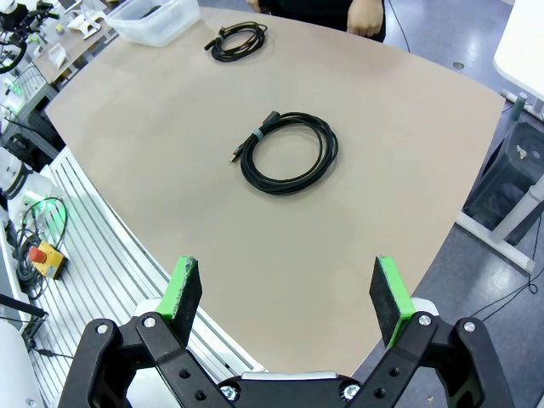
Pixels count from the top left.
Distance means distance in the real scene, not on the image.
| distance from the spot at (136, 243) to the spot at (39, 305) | 396 mm. |
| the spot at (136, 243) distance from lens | 662 mm. |
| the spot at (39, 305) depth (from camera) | 662 mm. |
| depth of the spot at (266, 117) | 526 mm. |
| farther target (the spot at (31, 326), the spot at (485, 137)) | The spot at (31, 326). |
